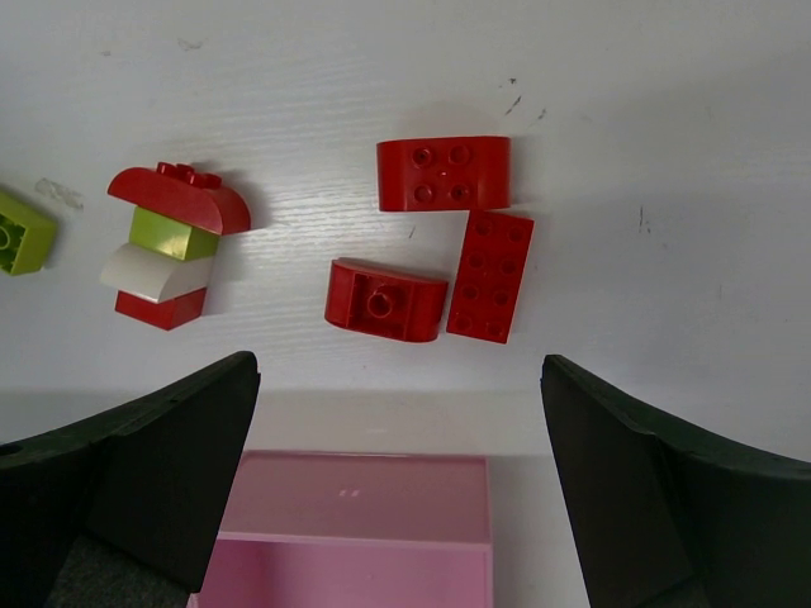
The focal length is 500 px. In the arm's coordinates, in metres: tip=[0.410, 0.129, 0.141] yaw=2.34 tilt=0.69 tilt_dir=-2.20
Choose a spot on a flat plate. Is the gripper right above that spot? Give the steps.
Flat plate: pixel (489, 276)
Where the gripper would land: (435, 299)
Gap right in the picture ≈ 0.026 m
Gap up in the picture ≈ 0.012 m
Picture right, in the arm's axes = (cos(yaw), sin(yaw)) = (cos(2.34), sin(2.34)) = (-0.696, 0.718)
Picture up, in the arm's axes = (-sin(yaw), cos(yaw)) = (-0.718, -0.696)
Move = gap right · picture right + gap up · picture up = 0.026 · (-0.696, 0.718) + 0.012 · (-0.718, -0.696) = (-0.027, 0.010) m
Goal = tip + move = (0.410, 0.129) + (-0.027, 0.010) = (0.383, 0.139) m
Length of the move = √((-0.027)² + 0.010²) = 0.029 m
Lined up (within 0.02 m)? 0.029 ≥ 0.02, so no
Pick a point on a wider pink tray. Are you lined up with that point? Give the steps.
Wider pink tray: pixel (355, 532)
Where the gripper would land: (435, 299)
Gap right in the picture ≈ -0.031 m
Gap up in the picture ≈ -0.100 m
Picture right, in the arm's axes = (cos(yaw), sin(yaw)) = (cos(2.34), sin(2.34)) = (-0.696, 0.718)
Picture up, in the arm's axes = (-sin(yaw), cos(yaw)) = (-0.718, -0.696)
Move = gap right · picture right + gap up · picture up = -0.031 · (-0.696, 0.718) + (-0.100) · (-0.718, -0.696) = (0.093, 0.047) m
Goal = tip + move = (0.410, 0.129) + (0.093, 0.047) = (0.503, 0.176) m
Length of the move = √(0.093² + 0.047²) = 0.104 m
Lined up (within 0.02 m)? 0.104 ≥ 0.02, so no
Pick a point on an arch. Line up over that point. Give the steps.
Arch: pixel (444, 172)
Where the gripper would land: (435, 299)
Gap right in the picture ≈ 0.005 m
Gap up in the picture ≈ 0.060 m
Picture right, in the arm's axes = (cos(yaw), sin(yaw)) = (cos(2.34), sin(2.34)) = (-0.696, 0.718)
Picture up, in the arm's axes = (-sin(yaw), cos(yaw)) = (-0.718, -0.696)
Move = gap right · picture right + gap up · picture up = 0.005 · (-0.696, 0.718) + 0.060 · (-0.718, -0.696) = (-0.047, -0.038) m
Goal = tip + move = (0.410, 0.129) + (-0.047, -0.038) = (0.363, 0.091) m
Length of the move = √((-0.047)² + (-0.038)²) = 0.060 m
Lined up to begin with (within 0.02 m)? 0.060 ≥ 0.02, so no
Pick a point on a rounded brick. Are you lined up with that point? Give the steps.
Rounded brick: pixel (384, 299)
Where the gripper would land: (435, 299)
Gap right in the picture ≈ -0.028 m
Gap up in the picture ≈ -0.001 m
Picture right, in the arm's axes = (cos(yaw), sin(yaw)) = (cos(2.34), sin(2.34)) = (-0.696, 0.718)
Picture up, in the arm's axes = (-sin(yaw), cos(yaw)) = (-0.718, -0.696)
Move = gap right · picture right + gap up · picture up = -0.028 · (-0.696, 0.718) + (-0.001) · (-0.718, -0.696) = (0.020, -0.019) m
Goal = tip + move = (0.410, 0.129) + (0.020, -0.019) = (0.430, 0.110) m
Length of the move = √(0.020² + (-0.019)²) = 0.028 m
Lined up (within 0.02 m)? 0.028 ≥ 0.02, so no
